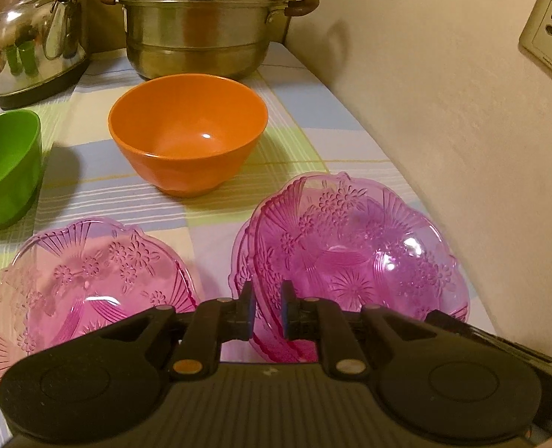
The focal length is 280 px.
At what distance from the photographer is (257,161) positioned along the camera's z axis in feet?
1.054

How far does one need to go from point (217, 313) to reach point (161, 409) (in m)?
0.048

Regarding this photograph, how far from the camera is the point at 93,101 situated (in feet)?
1.105

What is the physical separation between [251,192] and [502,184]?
0.940ft

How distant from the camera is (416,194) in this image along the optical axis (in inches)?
13.87

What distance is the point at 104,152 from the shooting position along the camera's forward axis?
28.2 centimetres

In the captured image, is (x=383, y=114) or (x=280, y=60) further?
(x=280, y=60)

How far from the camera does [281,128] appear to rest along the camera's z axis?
373 millimetres

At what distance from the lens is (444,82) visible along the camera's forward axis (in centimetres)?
27.3

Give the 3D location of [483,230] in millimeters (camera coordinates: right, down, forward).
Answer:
(249, 9, 265)

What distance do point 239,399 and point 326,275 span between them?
0.188 metres

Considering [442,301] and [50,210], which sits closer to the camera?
[442,301]

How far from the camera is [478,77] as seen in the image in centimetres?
22.4

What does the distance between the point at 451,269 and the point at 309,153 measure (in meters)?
0.224

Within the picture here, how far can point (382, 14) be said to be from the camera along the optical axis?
322 millimetres

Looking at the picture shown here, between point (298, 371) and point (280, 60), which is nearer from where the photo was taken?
point (298, 371)

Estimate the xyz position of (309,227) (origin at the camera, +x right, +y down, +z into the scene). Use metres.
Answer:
(0.028, 0.003, 0.229)

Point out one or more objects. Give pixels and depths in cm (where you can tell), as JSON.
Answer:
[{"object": "wall", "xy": [444, 114], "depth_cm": 28.8}, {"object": "single pink glass plate", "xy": [85, 278]}, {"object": "steel kettle", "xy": [34, 46]}, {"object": "green bowl", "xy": [3, 170]}, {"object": "socket", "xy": [549, 40]}, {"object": "orange bowl", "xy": [186, 148], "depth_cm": 29.4}]
